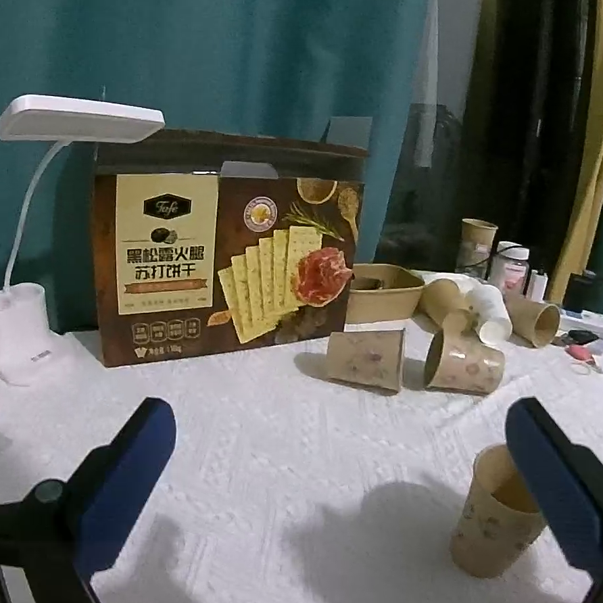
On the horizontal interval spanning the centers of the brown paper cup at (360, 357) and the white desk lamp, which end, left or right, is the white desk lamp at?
left

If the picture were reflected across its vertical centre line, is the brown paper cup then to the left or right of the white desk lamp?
left

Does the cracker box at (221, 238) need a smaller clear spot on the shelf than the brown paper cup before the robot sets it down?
no

